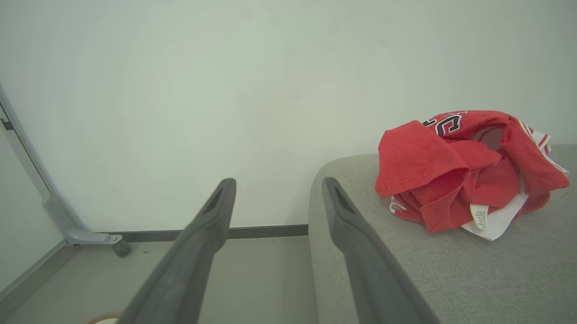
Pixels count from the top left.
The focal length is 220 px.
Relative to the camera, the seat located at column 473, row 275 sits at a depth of 24 cm.
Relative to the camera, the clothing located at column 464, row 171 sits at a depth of 24 cm.
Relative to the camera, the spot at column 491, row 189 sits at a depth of 27 cm.
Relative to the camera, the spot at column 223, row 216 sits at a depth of 9 cm.
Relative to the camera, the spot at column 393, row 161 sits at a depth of 33 cm.
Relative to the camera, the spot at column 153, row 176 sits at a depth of 71 cm.
